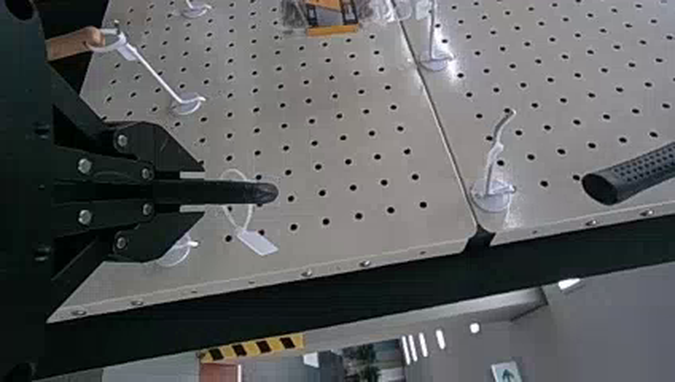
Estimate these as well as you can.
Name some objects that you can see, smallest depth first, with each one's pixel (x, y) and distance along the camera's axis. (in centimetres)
1. white pegboard hook: [182, 249]; 30.1 cm
2. white pegboard hook: [491, 194]; 30.2 cm
3. wooden handle: [77, 42]; 31.7 cm
4. white tag: [126, 50]; 33.0 cm
5. metal pegboard: [591, 85]; 35.4 cm
6. metal pegboard: [346, 129]; 35.5 cm
7. white pegboard hook: [187, 104]; 38.7 cm
8. white pegboard hook: [430, 59]; 39.1 cm

